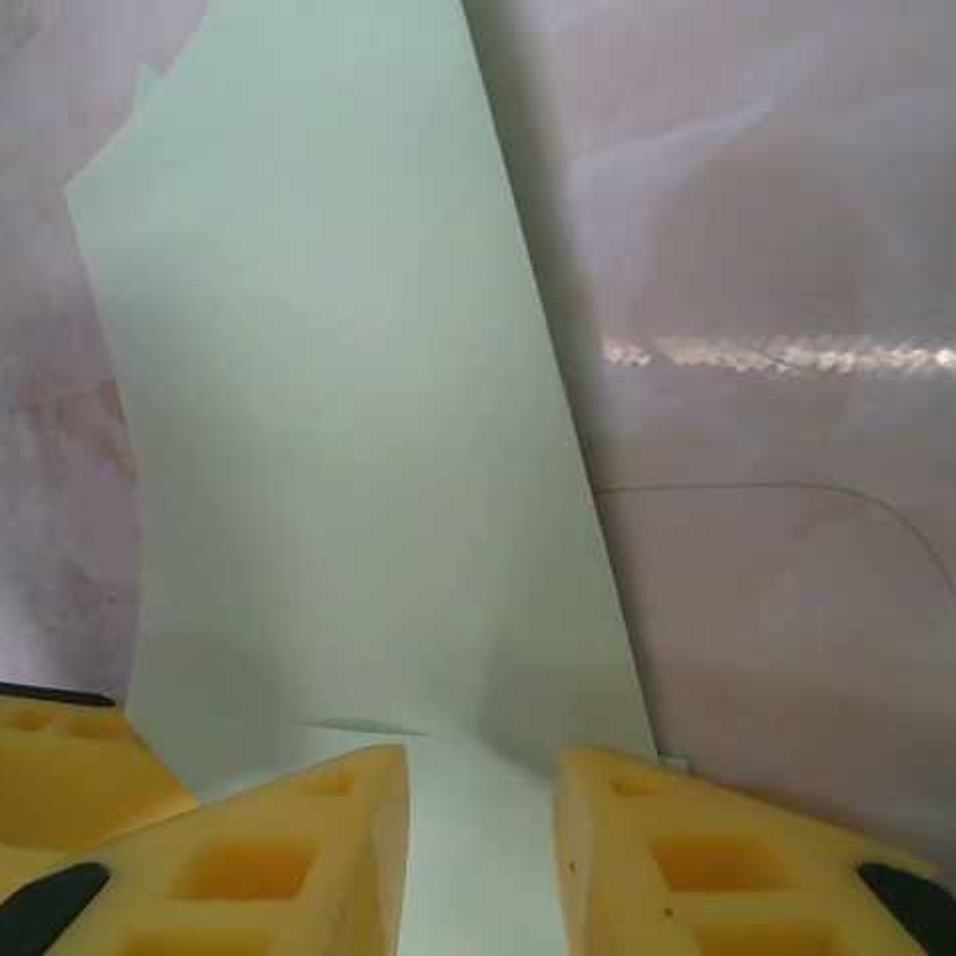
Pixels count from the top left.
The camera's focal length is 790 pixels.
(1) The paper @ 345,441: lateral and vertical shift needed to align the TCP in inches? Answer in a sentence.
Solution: To aim the arm at the paper @ 345,441, jog it 0.8 inches left and 1.2 inches up.
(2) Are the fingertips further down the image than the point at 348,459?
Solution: Yes.
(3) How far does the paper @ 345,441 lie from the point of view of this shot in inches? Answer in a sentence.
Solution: The paper @ 345,441 sits 4.2 inches from the camera.
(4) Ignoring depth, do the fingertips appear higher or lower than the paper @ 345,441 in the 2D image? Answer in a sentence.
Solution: In the 2D image, the fingertips appear lower than the paper @ 345,441.
